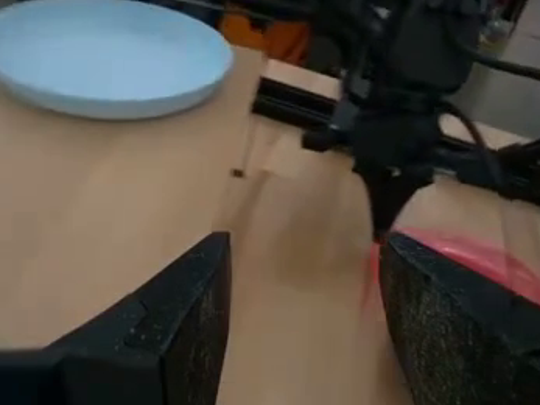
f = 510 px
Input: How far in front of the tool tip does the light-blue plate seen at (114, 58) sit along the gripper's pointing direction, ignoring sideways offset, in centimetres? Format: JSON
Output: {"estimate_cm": 28.1}
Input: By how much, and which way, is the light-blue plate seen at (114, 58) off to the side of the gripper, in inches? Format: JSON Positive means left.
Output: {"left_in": 4.8}
